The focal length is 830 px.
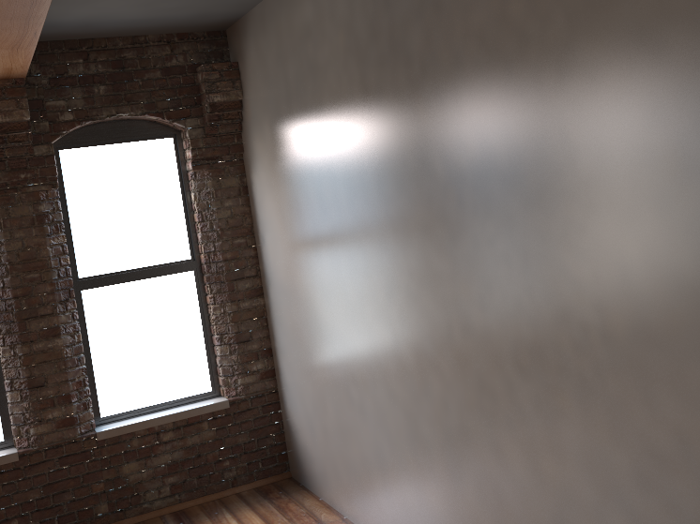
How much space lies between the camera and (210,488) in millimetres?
6148

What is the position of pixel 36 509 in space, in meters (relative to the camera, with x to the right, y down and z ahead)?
(-2.10, 1.66, 5.65)

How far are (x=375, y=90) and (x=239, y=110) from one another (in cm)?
220

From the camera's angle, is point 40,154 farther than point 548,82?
Yes

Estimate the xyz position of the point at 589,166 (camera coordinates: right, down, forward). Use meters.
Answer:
(0.81, -0.32, 2.81)

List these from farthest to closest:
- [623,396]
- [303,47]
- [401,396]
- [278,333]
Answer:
1. [278,333]
2. [303,47]
3. [401,396]
4. [623,396]

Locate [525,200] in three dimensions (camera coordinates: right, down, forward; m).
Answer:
(0.67, -0.24, 3.17)

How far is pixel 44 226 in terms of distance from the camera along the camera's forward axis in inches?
221

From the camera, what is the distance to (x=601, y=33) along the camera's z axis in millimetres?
2644

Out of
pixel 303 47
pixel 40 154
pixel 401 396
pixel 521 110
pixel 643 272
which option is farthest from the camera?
pixel 40 154

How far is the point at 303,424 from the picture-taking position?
5944mm

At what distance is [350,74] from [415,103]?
68 centimetres

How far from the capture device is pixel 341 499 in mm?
5516

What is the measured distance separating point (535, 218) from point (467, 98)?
607 millimetres

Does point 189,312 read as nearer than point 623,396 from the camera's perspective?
No

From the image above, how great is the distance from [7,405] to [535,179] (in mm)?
4183

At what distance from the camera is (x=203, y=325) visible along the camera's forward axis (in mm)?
6253

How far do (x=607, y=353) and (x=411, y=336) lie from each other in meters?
1.43

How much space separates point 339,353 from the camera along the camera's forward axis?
5.12m

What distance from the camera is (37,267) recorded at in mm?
5594

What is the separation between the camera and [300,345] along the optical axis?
5724 millimetres

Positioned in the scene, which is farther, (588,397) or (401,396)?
(401,396)

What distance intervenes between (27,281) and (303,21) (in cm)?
257
